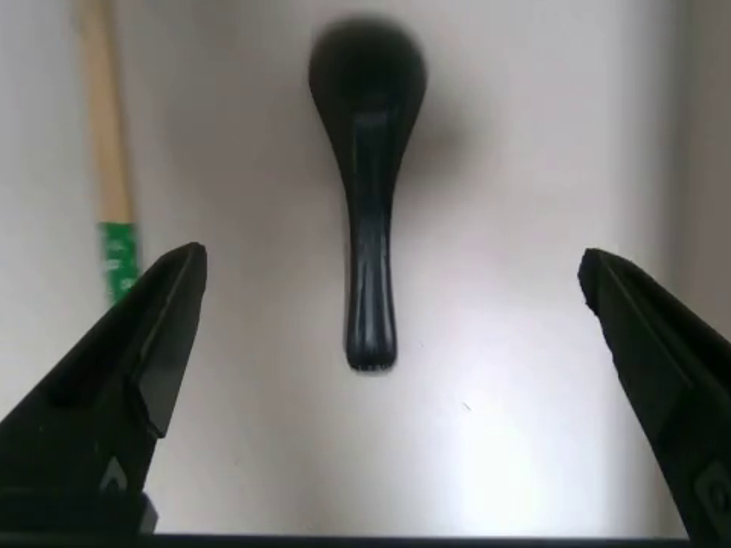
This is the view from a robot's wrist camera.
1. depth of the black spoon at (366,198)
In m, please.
about 0.189 meters
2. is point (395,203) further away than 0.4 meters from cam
no
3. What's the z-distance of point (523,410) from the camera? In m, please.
about 0.224 meters
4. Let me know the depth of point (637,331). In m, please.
about 0.099 meters
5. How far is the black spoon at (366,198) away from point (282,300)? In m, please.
about 0.058 meters
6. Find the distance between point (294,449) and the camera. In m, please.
about 0.224 meters
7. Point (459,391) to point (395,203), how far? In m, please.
about 0.088 meters
